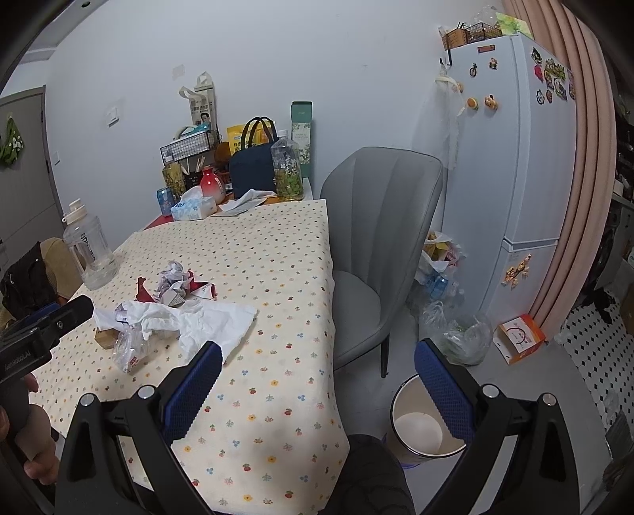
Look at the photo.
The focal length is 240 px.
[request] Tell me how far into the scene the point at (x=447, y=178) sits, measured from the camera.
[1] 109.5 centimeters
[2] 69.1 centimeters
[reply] 1
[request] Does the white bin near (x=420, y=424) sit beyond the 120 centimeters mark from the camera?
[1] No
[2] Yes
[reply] 1
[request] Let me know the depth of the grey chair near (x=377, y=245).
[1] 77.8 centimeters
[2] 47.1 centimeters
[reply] 1
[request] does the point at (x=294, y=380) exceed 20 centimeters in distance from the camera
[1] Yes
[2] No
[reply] 1
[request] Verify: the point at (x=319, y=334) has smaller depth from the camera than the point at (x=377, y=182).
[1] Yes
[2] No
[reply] 1
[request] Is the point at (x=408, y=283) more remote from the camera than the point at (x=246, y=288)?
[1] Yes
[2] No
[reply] 1
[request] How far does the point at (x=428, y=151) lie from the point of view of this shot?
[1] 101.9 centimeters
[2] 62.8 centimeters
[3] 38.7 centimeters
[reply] 1
